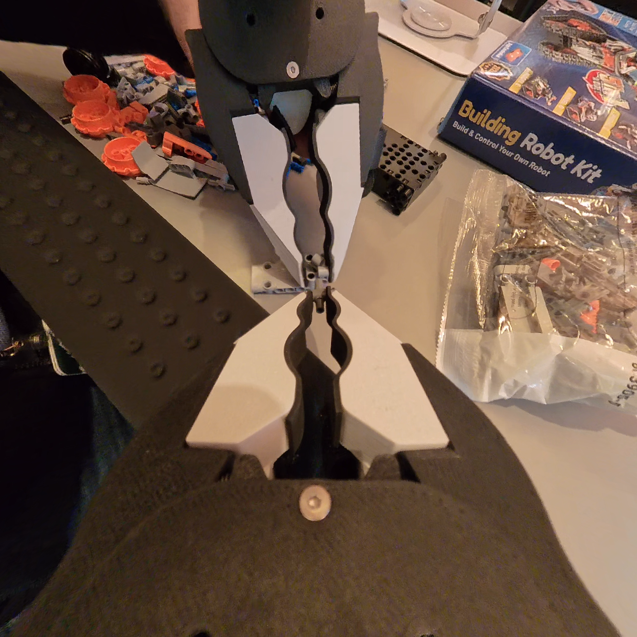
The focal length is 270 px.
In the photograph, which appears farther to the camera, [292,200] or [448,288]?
[292,200]

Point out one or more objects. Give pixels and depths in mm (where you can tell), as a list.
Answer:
- connector (315,270): 190 mm
- small grey peg (319,303)
- blue kit box (551,86): 251 mm
- long dark studded plate (86,224): 188 mm
- black perforated block (403,172): 240 mm

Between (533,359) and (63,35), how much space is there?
401mm

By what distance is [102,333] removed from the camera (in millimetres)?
160

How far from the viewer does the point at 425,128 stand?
0.307m

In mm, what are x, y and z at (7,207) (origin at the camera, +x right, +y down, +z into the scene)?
(-217, -77, 187)

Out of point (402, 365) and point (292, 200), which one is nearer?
point (402, 365)

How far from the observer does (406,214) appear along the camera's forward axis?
251 mm

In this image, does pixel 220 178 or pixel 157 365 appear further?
pixel 220 178

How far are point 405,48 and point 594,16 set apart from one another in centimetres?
22.8

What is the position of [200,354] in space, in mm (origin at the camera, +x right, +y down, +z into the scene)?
(-71, 22, 161)

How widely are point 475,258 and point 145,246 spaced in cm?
23.9

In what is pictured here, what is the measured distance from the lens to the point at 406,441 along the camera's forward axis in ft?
0.210

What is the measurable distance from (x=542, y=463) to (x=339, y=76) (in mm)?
257

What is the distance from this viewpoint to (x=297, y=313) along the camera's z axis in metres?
0.112

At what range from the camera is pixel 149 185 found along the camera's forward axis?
0.234m

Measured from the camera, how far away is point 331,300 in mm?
122

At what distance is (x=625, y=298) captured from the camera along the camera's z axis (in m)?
0.160
